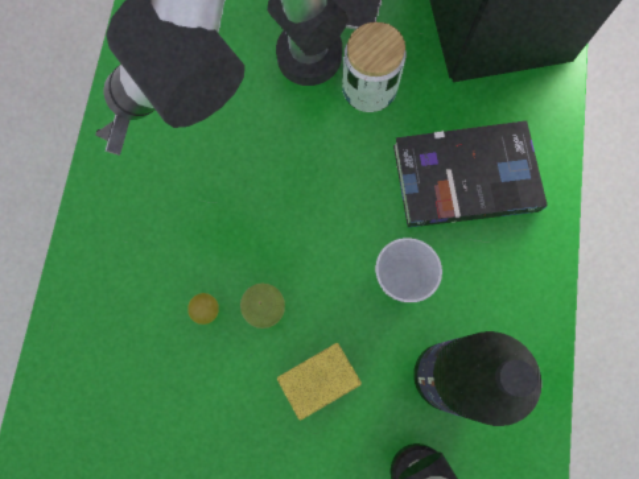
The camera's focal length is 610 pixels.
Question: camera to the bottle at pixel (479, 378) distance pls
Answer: 578 mm.

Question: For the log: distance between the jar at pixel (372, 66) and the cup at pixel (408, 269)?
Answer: 283 mm.

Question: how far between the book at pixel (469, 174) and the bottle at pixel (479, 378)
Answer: 368 mm.

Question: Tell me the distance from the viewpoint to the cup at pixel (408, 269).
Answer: 871 mm.

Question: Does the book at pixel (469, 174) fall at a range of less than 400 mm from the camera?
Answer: No.

